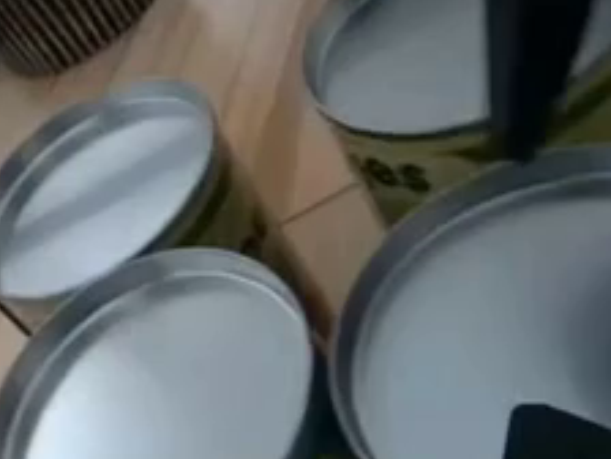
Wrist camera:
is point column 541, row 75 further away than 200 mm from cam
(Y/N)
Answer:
N
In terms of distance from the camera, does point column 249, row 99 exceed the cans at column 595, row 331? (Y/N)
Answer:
Y
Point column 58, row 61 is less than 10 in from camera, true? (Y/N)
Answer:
N
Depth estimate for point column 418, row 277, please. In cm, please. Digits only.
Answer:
14.5
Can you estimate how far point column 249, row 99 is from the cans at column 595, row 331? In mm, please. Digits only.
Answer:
332
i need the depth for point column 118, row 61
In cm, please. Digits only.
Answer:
51.8
